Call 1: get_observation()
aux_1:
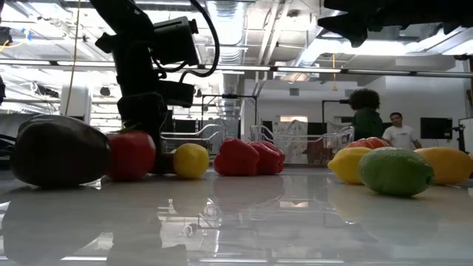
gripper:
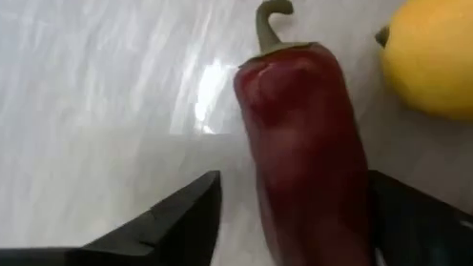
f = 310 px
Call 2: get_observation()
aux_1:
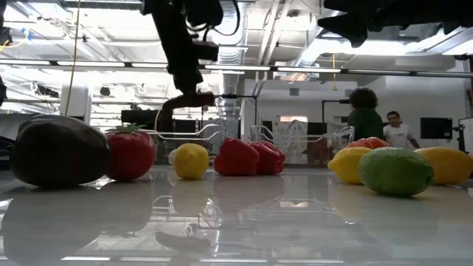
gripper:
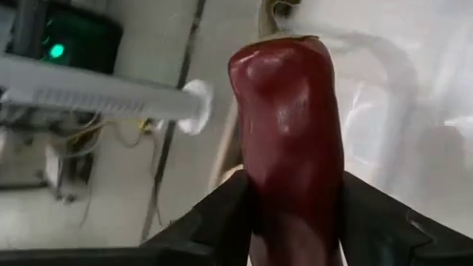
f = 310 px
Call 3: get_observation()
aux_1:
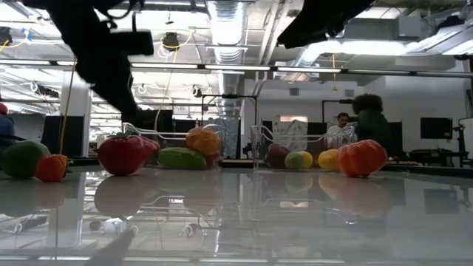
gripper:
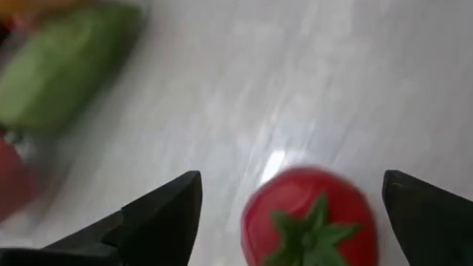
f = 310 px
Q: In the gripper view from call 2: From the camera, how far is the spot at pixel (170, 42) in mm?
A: 1997 mm
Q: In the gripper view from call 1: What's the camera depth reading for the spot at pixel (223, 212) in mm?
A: 140 mm
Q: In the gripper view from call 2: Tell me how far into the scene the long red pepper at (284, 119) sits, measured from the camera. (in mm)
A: 87 mm
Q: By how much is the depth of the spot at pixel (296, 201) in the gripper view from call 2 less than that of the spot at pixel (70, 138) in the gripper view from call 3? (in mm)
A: 184 mm
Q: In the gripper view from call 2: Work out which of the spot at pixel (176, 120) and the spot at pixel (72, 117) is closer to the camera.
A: the spot at pixel (176, 120)
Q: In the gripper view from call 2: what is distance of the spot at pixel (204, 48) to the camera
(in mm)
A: 1756 mm
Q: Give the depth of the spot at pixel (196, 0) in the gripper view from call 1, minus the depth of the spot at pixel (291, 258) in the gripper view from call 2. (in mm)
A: 40 mm
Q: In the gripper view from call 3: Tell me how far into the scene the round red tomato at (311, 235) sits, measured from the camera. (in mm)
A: 147 mm
